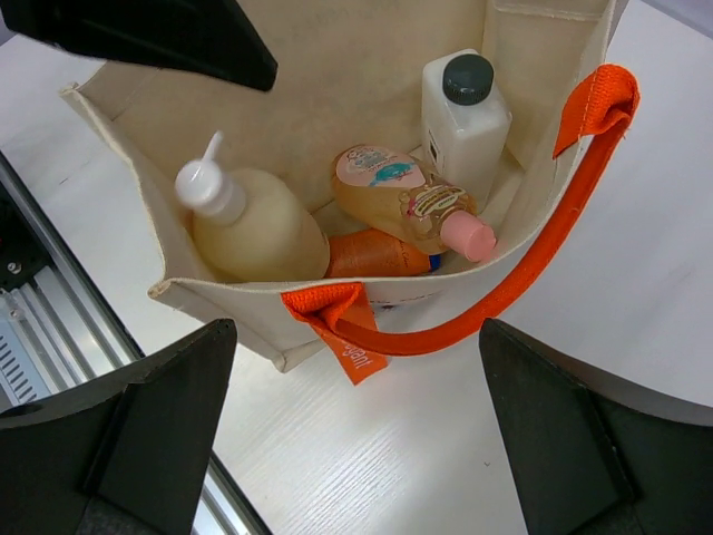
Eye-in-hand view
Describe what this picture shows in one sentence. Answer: Dark gripper fingers reach toward an open beige fabric bag with orange handles that holds several bottles and sits on a white surface.
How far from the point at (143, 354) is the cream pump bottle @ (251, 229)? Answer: 27.9 cm
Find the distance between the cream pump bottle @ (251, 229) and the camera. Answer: 28.2 cm
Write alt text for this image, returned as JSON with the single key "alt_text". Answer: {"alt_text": "Close-up view past black gripper fingers into a cream-coloured bag with an orange handle, holding a pump bottle and other toiletry-style bottles."}
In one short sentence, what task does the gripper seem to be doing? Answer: It seems to be packing bottles into a fabric bag or taking them out.
